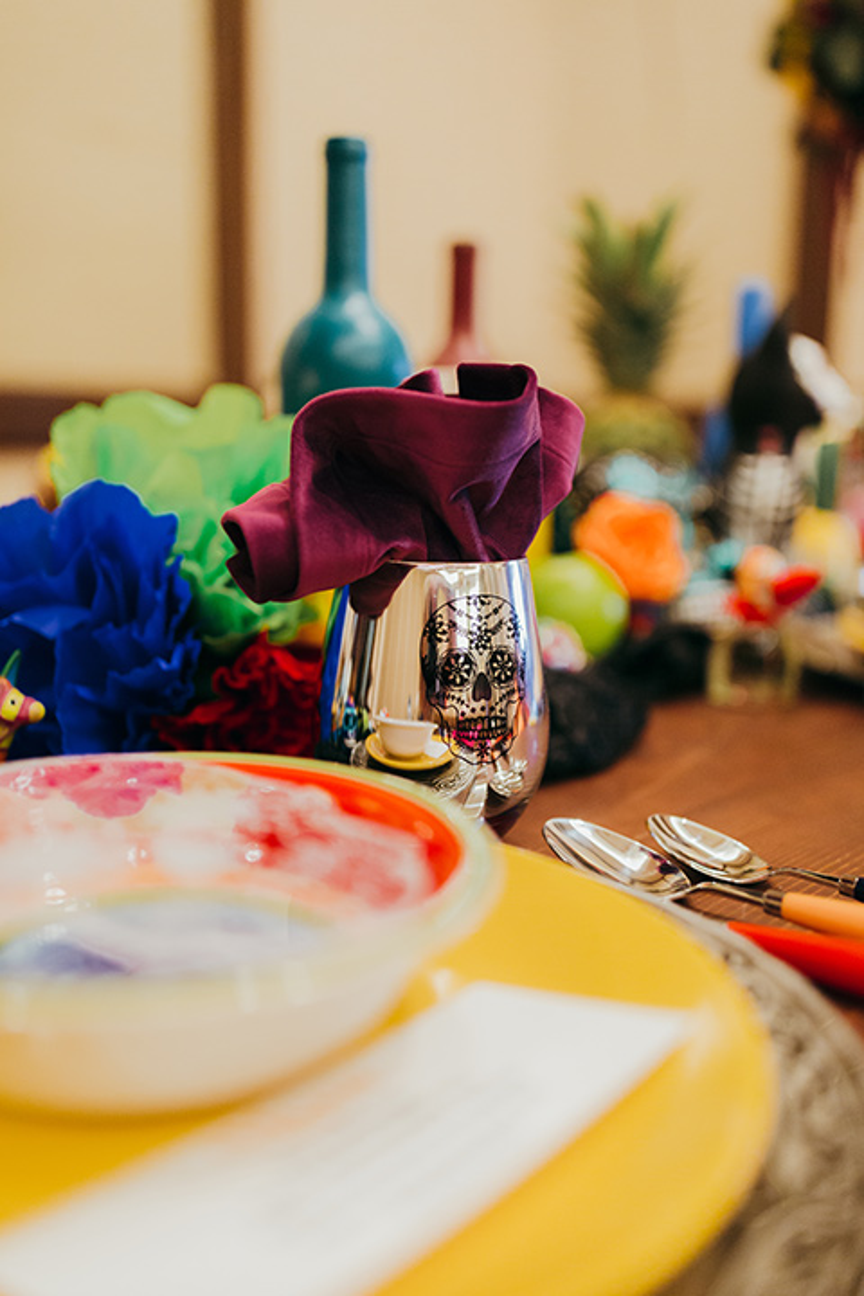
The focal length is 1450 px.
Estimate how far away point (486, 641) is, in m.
0.592
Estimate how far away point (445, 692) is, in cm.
58.9
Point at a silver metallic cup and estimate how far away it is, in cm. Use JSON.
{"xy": [447, 681], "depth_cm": 58.9}
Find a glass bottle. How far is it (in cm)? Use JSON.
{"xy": [346, 299], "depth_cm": 88.3}
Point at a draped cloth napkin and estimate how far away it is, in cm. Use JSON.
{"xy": [407, 483], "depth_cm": 58.7}
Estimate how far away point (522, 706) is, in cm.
60.6
